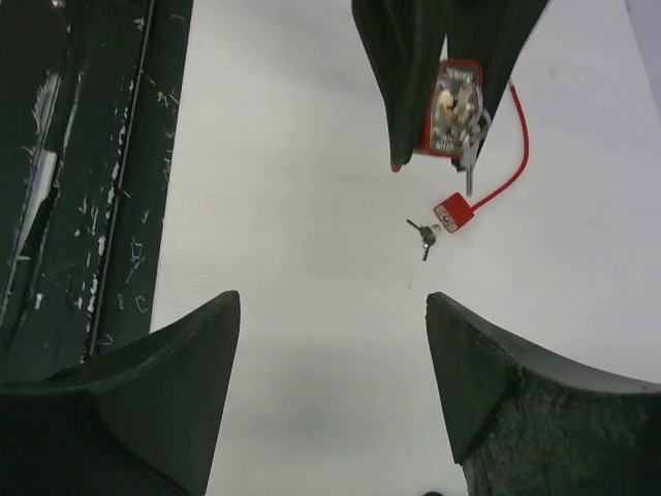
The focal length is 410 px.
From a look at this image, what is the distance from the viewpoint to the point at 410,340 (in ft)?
1.285

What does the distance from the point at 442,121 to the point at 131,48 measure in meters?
0.383

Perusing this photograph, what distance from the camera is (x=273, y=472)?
0.322 m

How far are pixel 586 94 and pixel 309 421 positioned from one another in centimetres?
59.8

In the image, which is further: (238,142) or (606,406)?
(238,142)

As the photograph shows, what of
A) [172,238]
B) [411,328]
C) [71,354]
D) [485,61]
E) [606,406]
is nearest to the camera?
[606,406]

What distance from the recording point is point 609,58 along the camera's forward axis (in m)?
0.637

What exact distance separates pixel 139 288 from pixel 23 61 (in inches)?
9.02

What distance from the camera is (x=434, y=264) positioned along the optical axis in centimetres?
42.5

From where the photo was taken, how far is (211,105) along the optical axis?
40.5 centimetres

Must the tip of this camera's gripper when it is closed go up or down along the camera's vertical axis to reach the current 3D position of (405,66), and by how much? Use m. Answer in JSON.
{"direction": "up", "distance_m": 0.085}

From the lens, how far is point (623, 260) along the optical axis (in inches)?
20.10

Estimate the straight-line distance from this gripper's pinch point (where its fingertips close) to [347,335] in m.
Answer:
0.233

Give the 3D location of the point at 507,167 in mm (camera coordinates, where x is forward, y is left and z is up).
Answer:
(498, -215, 105)

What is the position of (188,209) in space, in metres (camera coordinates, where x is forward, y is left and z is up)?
(0.367, 0.132, 0.039)

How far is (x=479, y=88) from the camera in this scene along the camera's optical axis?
0.460ft

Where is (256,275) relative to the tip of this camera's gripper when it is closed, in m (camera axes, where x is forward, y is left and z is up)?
(0.217, 0.069, -0.002)

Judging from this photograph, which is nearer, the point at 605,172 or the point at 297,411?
the point at 297,411

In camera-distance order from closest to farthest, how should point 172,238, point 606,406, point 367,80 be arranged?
point 606,406 → point 172,238 → point 367,80

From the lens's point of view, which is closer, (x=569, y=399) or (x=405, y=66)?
(x=569, y=399)

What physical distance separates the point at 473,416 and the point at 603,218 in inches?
21.13

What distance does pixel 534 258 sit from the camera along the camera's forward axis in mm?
467

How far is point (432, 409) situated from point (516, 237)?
0.225 metres

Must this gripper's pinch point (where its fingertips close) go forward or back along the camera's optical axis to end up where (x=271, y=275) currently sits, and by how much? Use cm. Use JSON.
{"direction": "forward", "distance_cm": 22.1}

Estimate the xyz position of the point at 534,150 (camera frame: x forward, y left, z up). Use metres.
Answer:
(0.522, -0.261, 0.133)

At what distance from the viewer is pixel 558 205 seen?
0.505 m

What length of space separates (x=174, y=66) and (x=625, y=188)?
0.594 meters
